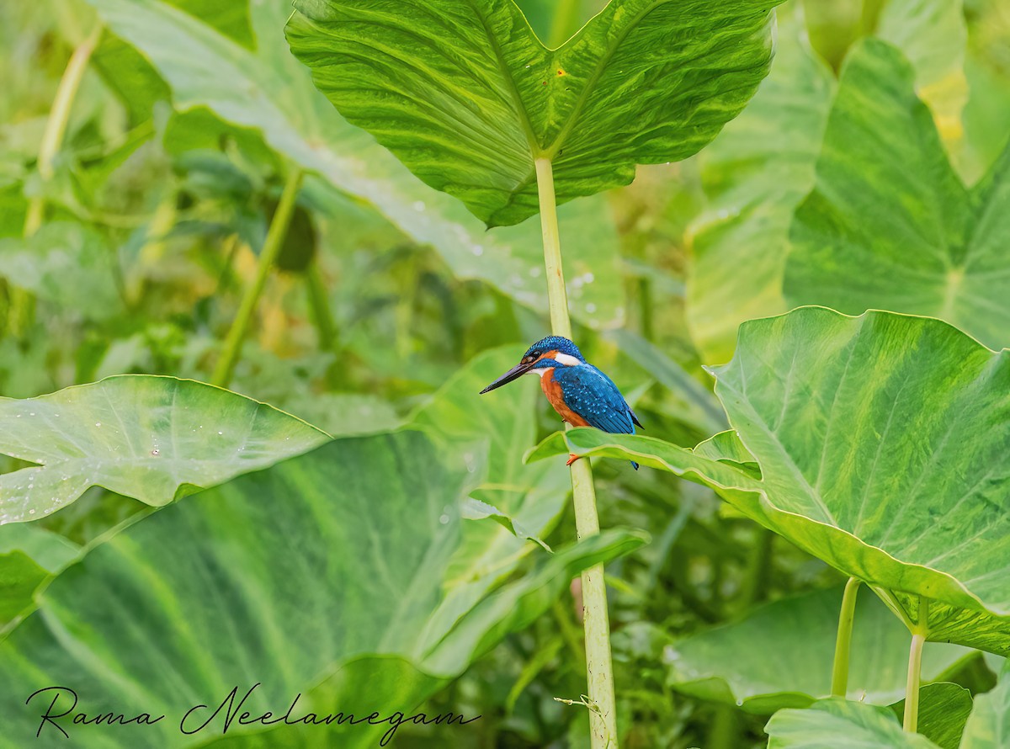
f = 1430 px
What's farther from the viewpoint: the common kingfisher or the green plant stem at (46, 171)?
the green plant stem
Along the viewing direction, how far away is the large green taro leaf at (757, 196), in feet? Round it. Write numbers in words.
five feet
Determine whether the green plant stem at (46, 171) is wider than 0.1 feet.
no
